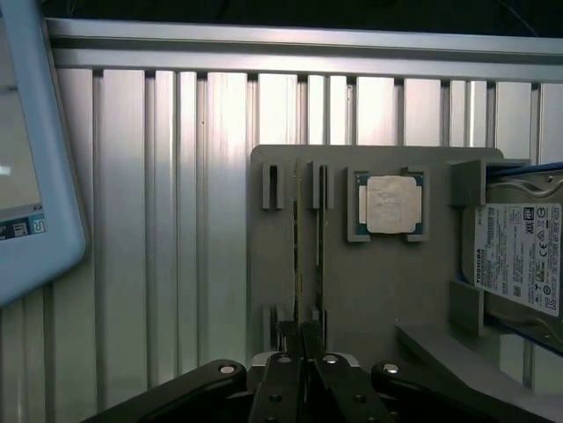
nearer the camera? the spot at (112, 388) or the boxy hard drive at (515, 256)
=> boxy hard drive at (515, 256)
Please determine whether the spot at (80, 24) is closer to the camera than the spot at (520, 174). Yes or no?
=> no
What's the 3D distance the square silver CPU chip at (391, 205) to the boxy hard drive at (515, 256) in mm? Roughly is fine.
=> 85
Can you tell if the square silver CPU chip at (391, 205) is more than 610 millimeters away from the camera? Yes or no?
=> no
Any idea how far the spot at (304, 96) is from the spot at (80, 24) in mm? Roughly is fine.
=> 182
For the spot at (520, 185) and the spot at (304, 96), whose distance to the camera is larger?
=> spot at (304, 96)
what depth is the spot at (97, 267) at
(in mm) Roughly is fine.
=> 268
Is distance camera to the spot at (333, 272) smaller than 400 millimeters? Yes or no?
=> yes
